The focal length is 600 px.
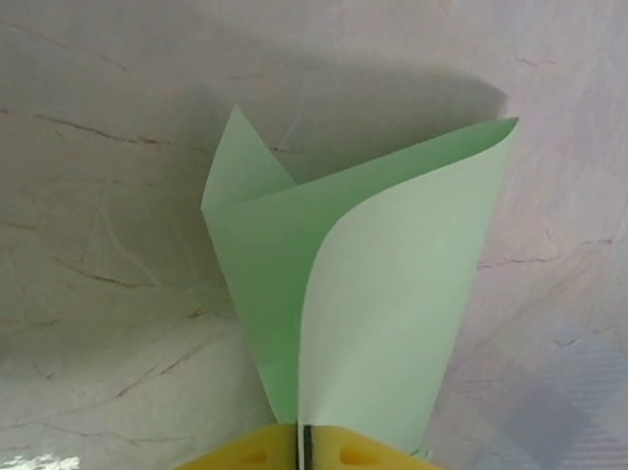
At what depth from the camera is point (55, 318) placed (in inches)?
3.48

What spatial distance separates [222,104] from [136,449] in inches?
2.74

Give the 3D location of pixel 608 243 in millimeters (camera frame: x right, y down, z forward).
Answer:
(109, 3, 223)

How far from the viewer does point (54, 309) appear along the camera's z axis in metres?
0.087

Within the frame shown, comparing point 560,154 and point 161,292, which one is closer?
point 161,292

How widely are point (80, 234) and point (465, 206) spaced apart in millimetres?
77

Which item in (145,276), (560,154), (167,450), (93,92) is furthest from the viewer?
(560,154)

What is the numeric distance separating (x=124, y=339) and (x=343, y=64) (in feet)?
0.191

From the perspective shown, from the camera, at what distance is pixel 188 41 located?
0.261 feet

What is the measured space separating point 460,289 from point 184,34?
0.305ft

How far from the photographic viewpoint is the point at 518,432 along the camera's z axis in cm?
27.5

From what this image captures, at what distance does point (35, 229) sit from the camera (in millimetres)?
79

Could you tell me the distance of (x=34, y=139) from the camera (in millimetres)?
73

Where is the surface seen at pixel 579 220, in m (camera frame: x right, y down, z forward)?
(0.085, -0.005, 0.194)

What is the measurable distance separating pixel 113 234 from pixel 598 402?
335 millimetres

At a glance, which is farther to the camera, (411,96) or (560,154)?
(560,154)

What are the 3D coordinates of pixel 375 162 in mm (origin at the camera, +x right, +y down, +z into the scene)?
(11, -13, 111)

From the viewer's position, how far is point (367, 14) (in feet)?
0.317

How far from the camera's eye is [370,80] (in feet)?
0.343

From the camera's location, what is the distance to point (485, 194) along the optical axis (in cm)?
12.9

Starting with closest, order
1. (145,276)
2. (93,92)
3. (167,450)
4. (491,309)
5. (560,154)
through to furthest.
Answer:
(93,92), (145,276), (167,450), (560,154), (491,309)

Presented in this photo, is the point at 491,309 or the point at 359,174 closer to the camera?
the point at 359,174

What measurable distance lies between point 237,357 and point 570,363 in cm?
20.1
